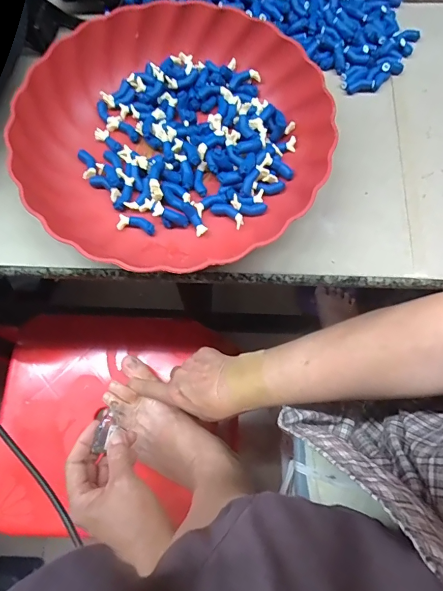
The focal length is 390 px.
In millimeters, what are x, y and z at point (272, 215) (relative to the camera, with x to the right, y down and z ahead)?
(42, -66, 324)

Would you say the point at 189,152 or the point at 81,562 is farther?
the point at 189,152

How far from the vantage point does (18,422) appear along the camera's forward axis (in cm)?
50.5

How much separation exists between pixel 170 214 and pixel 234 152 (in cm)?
7.6

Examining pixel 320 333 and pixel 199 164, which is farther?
pixel 320 333

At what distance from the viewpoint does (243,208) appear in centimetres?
32.2

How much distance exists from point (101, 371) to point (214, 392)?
20.9cm

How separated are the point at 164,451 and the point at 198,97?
367 millimetres

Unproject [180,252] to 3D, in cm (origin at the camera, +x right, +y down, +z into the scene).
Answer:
(-3.3, -3.5, 31.6)

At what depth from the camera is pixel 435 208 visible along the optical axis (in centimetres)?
32.9

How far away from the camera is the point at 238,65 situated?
36.2cm

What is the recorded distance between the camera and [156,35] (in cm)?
35.2

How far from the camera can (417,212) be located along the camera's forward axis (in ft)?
1.075

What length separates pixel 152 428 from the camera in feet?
1.504

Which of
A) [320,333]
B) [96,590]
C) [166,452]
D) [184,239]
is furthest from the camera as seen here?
[166,452]

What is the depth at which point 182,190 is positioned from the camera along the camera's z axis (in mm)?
327

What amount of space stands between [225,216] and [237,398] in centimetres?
17.5

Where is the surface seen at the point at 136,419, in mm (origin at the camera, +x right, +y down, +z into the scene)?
(-101, 148, 468)

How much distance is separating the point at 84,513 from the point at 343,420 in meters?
0.268

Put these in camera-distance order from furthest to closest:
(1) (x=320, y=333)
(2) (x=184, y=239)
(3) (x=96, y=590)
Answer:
(1) (x=320, y=333), (2) (x=184, y=239), (3) (x=96, y=590)

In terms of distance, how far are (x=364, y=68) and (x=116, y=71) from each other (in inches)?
9.05

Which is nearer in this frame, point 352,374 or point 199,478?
point 352,374

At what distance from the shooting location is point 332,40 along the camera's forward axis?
36.8 centimetres
